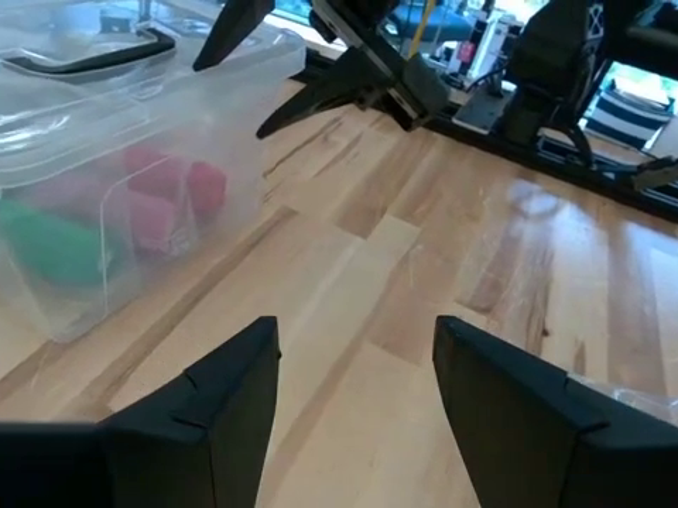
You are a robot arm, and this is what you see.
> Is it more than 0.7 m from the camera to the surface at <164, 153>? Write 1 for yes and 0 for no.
0
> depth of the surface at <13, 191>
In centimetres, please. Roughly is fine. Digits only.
21
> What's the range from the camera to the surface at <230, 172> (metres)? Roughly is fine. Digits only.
0.37
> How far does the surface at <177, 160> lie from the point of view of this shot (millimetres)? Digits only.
299
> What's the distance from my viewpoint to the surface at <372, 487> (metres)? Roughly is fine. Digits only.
0.27
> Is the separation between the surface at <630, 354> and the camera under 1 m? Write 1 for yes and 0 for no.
1
